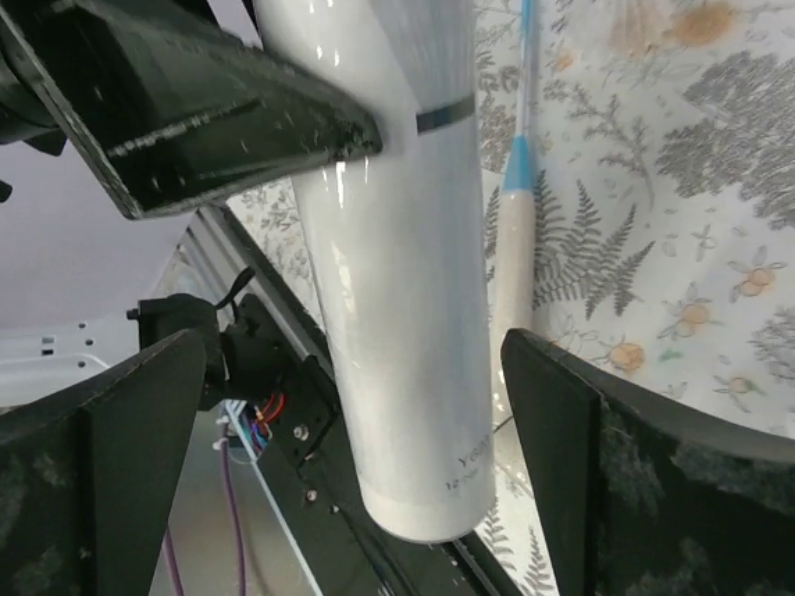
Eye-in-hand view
Left/right direction to push the tube to the fern-print cloth at 666,149: right.
The side of the image the shuttlecock must move toward to reach the tube is the left.
Distance to the camera of the tube, compared with the fern-print cloth at 666,149: closer.
